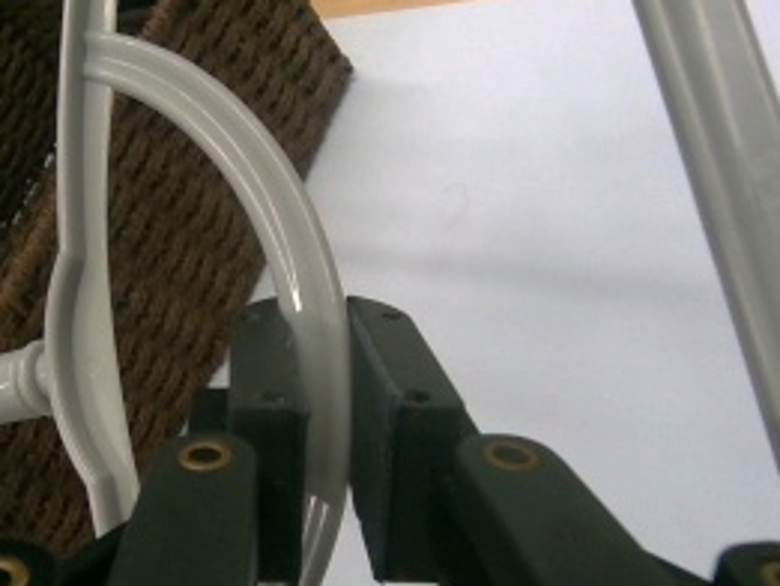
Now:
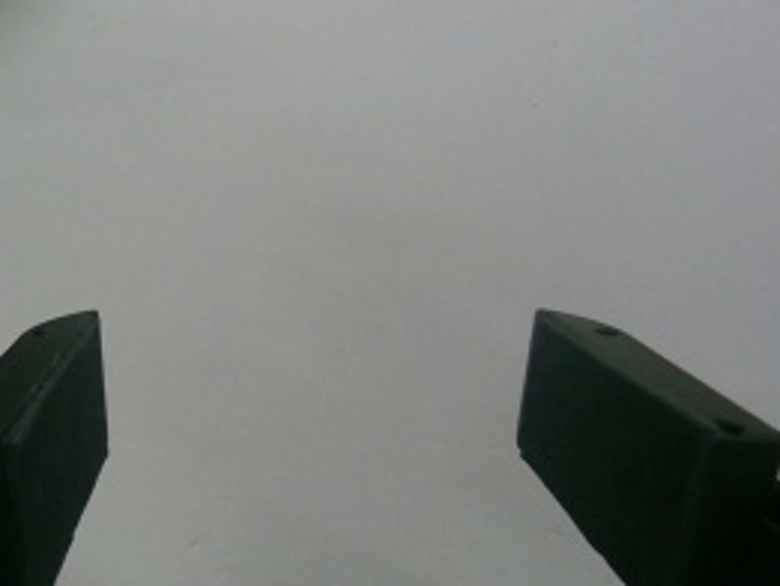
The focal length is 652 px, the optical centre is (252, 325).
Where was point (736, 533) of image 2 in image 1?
on the gripper
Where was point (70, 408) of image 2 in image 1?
on the gripper
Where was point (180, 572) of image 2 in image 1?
out of view
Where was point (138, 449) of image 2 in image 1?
out of view
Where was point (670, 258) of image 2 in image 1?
out of view
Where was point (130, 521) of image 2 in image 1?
out of view
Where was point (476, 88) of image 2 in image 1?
out of view
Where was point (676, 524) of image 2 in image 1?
on the gripper
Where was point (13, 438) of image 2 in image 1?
on the gripper
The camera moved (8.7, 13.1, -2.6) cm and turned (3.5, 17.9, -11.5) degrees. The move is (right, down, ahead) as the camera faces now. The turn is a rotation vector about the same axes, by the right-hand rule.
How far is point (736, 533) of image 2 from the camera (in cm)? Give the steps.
Same point in image 1: it moves with the camera, so can't triangulate
Depth ≈ 6.9 cm
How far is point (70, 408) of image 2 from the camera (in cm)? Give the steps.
Same point in image 1: it moves with the camera, so can't triangulate
Depth ≈ 8.5 cm
